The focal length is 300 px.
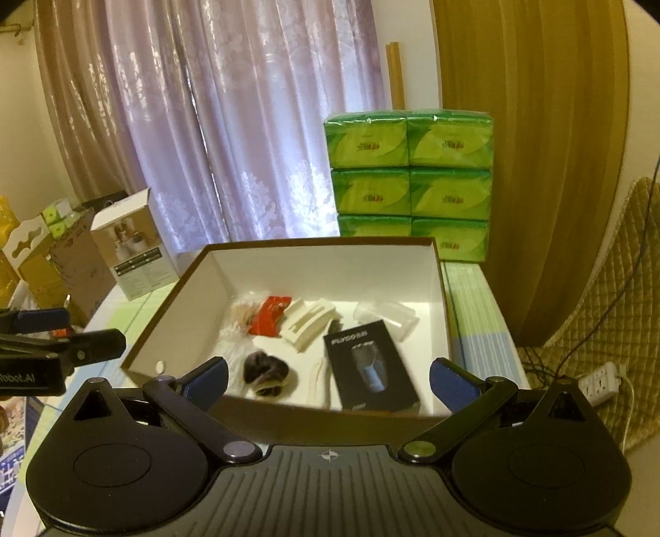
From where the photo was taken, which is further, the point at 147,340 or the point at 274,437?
the point at 147,340

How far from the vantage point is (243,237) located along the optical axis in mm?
1508

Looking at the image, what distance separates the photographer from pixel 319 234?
5.046 feet

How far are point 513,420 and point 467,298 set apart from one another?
0.407 meters

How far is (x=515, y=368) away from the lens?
0.340 meters

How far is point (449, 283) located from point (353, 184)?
22.8 cm

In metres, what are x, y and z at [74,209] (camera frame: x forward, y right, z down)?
(1.034, -1.183, -0.347)

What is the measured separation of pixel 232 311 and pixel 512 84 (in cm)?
64.8

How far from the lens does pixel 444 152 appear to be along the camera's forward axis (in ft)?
1.355

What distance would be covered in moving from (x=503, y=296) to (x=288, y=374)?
2.037 ft

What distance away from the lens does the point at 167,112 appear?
110.9 cm

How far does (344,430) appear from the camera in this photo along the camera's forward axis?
247mm

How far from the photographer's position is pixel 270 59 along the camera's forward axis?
1019 millimetres

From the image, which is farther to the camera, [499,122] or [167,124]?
[167,124]

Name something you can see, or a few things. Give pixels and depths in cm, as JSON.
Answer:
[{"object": "box", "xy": [289, 417], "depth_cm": 25.0}]

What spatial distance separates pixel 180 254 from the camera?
680 mm

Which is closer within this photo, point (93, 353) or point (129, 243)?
point (93, 353)

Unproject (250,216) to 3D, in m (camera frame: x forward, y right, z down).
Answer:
(1.464, -0.386, -0.337)
